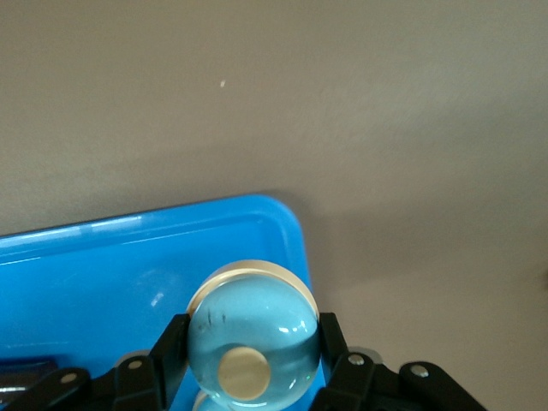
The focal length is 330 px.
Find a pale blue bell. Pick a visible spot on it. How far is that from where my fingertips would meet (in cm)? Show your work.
Where the fingertips would meet: pixel (253, 327), depth ~ 16.4 cm
Pale blue bell: pixel (253, 342), depth ~ 12.9 cm
Ahead = object depth - fingertip depth = 12.9 - 16.4 = -3.5 cm
Right of the fingertips ~ 0.2 cm
Down from the fingertips ~ -0.6 cm
Total distance = sqrt(ahead**2 + right**2 + down**2) = sqrt((-3.5)**2 + 0.2**2 + (-0.6)**2) = 3.6 cm
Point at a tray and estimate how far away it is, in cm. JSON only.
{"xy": [86, 274], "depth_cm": 27.8}
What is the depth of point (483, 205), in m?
0.282
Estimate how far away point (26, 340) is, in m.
0.285
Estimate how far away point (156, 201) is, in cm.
27.4
